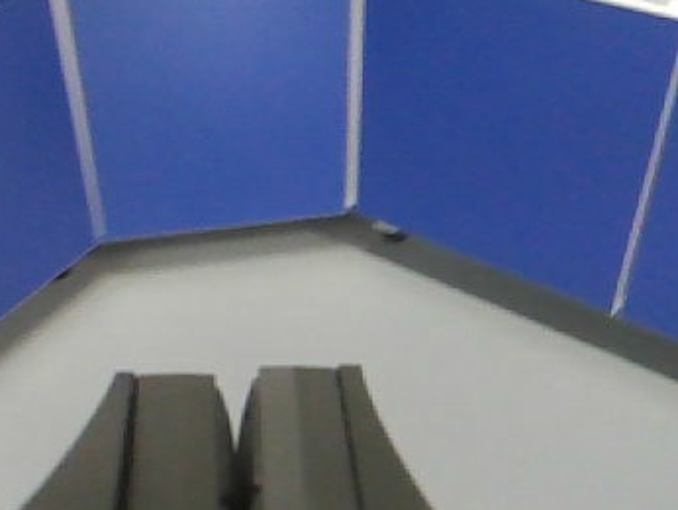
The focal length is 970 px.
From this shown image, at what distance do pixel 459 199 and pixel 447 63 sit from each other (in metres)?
0.203

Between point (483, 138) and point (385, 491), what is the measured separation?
117.1 cm

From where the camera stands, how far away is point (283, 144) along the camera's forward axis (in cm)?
133.4

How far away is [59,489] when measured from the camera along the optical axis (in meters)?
0.094

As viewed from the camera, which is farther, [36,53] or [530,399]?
[530,399]

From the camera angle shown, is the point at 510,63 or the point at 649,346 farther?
the point at 649,346

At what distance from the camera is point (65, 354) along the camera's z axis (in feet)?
4.338

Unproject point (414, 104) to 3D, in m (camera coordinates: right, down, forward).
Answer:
(0.098, -0.196, 1.273)

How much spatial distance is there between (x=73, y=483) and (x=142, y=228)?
4.295 feet

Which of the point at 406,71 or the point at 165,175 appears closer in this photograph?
the point at 406,71

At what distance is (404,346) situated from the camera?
1344 millimetres

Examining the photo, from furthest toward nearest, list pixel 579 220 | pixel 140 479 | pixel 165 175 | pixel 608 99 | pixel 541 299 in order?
pixel 541 299, pixel 165 175, pixel 579 220, pixel 608 99, pixel 140 479

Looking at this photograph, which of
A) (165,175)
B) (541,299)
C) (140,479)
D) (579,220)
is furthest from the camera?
(541,299)

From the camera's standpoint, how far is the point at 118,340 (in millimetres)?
1344

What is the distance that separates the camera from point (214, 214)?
4.559 feet

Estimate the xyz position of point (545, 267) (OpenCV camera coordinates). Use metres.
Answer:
(0.269, 0.016, 1.317)

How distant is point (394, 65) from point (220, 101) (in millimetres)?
233

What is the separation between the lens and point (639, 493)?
1.175 m

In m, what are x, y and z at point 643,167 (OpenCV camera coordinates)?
(0.345, -0.101, 1.150)

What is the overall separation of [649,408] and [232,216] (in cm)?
60.2

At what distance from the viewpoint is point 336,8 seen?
121.6 centimetres

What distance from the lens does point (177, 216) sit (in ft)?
4.521

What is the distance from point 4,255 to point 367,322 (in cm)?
50.4
